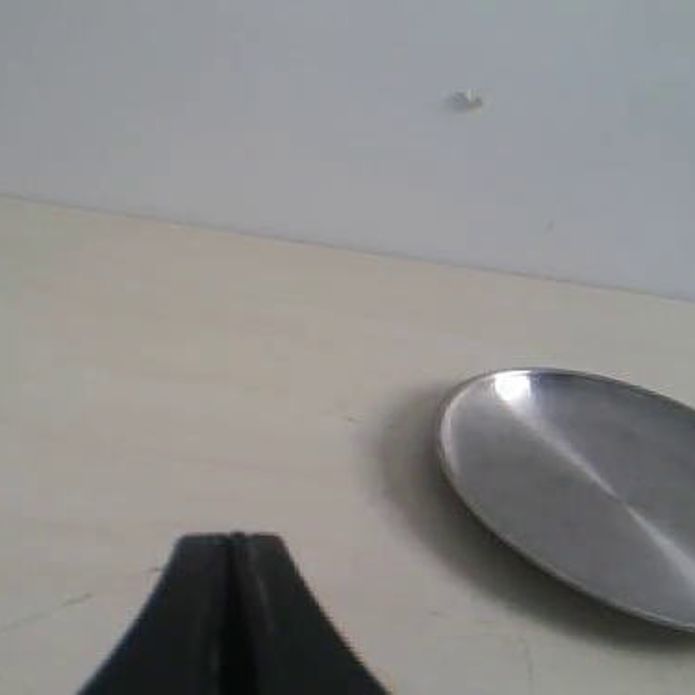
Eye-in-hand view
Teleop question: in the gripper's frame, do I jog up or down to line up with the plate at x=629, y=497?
down
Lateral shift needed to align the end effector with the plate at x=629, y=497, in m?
0.209 right
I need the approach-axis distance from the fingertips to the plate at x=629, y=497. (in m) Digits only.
0.323
